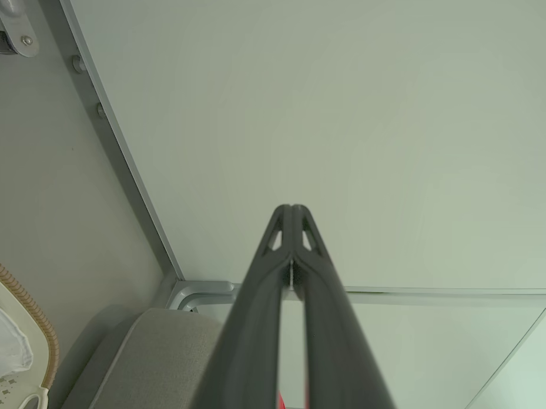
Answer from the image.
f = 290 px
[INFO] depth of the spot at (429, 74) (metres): 0.478
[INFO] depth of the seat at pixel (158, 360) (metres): 0.582
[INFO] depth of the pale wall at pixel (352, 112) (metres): 0.542
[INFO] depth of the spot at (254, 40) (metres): 0.492
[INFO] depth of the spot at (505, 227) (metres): 0.638
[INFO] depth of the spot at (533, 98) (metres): 0.470
